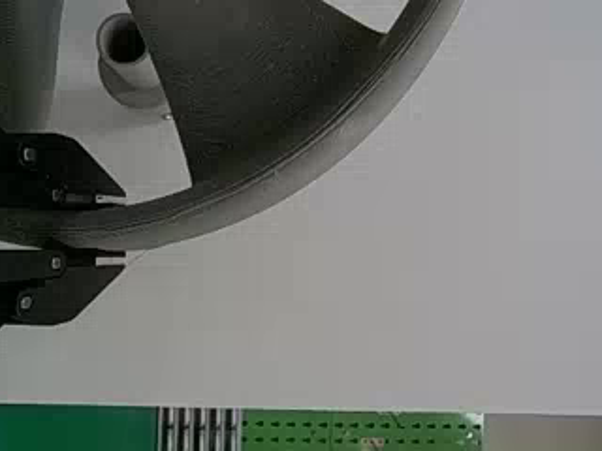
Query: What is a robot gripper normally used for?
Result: It is used for grasping, holding and moving objects.
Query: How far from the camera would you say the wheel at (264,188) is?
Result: about 12.2 cm
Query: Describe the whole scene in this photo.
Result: A black two-fingered gripper at the left holds the rim of a big gray wheel-like object over a plain white surface. A hollow, round gray peg stands near the top left. Along the bottom edge there are green areas and a set of silvery bars.
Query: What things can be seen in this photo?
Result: A black gripper, a gray wheel-like object, a hollow gray peg, a white surface, and some green areas and silvery bars are in view.
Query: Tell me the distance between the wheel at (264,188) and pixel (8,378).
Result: about 38.5 cm
